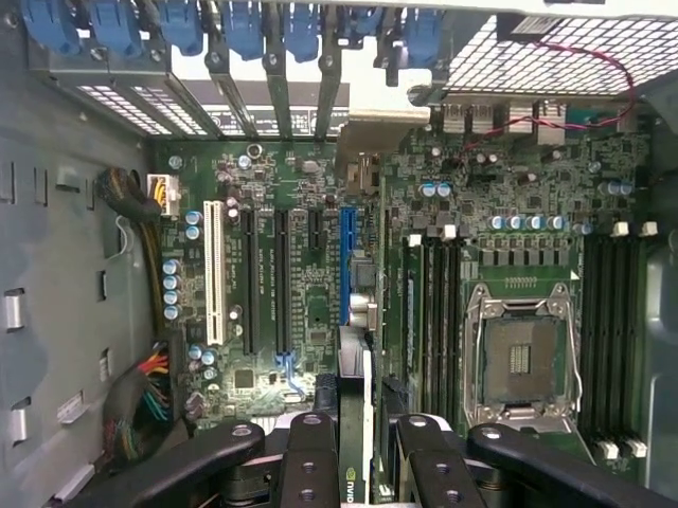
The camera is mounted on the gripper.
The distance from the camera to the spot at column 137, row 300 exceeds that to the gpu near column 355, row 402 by 10.5 cm.
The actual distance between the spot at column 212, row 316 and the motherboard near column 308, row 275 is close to 6.3 cm.
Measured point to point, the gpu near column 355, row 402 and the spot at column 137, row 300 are 16.1 cm apart.
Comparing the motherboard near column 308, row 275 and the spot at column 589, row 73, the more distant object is the motherboard near column 308, row 275.
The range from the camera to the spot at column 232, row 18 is 13.3 cm.
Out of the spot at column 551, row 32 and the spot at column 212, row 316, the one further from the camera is the spot at column 212, row 316.
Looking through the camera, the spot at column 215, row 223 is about 24.6 cm away.
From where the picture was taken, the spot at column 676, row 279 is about 26.6 cm away.
